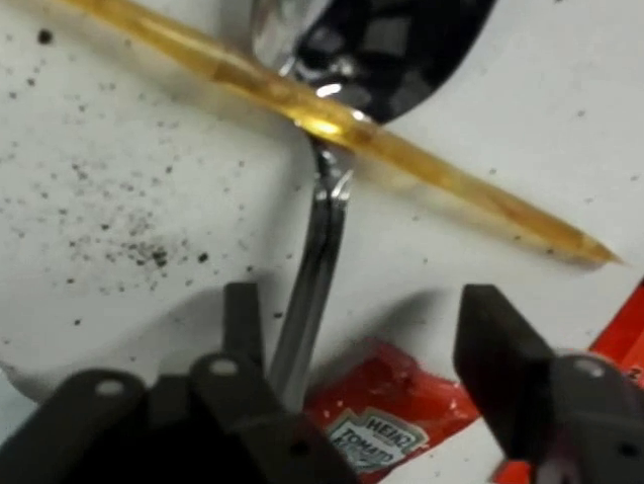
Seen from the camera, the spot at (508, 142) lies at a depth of 164 millimeters.
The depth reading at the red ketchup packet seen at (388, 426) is 194 millimeters.
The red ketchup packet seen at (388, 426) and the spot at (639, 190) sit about 81 millimeters from each other.
